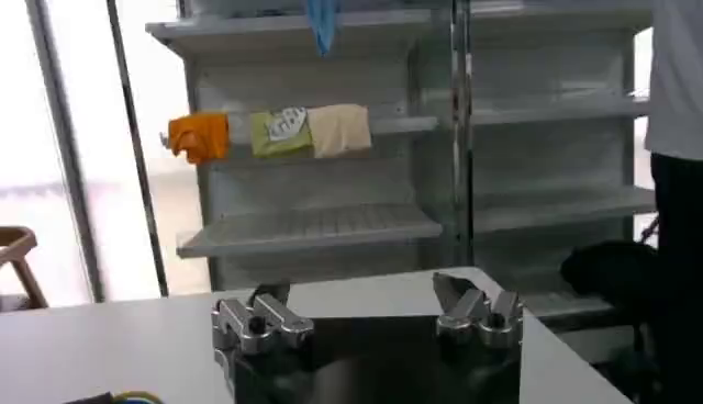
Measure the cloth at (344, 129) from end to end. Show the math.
Real span ~ 18.0 cm
Edges: (312, 134), (368, 126)
Span in pixels = sqrt((368 - 312)**2 + (134 - 126)**2) = 57 px
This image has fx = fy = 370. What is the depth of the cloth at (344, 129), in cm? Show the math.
Depth = focal length * real span / span in pixels = 370 * 18.0 / 57 = 116.8 cm
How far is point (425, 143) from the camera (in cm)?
140.3
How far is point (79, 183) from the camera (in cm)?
175.9
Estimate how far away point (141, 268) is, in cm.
184.4
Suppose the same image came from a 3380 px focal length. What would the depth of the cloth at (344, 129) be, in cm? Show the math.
Depth = focal length * real span / span in pixels = 3380 * 18.0 / 57 = 1067.4 cm
